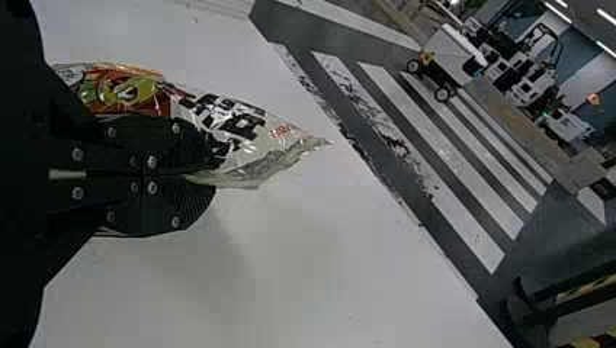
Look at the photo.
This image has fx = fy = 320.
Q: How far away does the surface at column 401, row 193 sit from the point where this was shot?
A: 2087 millimeters
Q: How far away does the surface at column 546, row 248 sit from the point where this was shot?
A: 2906 millimeters
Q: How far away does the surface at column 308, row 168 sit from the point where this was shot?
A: 426 millimeters
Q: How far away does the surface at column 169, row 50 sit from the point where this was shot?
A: 430 millimeters
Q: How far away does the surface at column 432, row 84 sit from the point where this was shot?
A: 4529 millimeters
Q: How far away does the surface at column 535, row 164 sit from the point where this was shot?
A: 4970 millimeters
